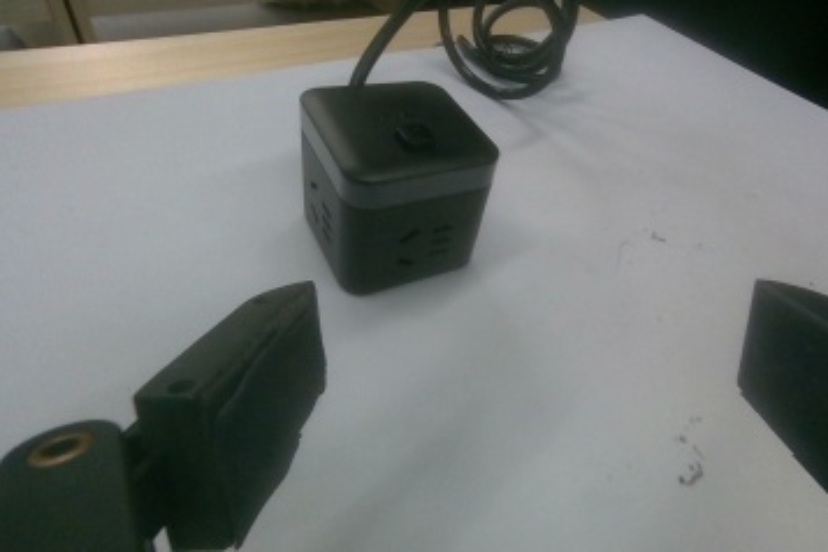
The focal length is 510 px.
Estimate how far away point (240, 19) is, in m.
1.556
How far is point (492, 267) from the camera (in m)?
0.225
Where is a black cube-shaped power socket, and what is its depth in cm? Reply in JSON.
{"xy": [397, 154], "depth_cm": 16.9}
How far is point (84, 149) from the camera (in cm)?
22.0
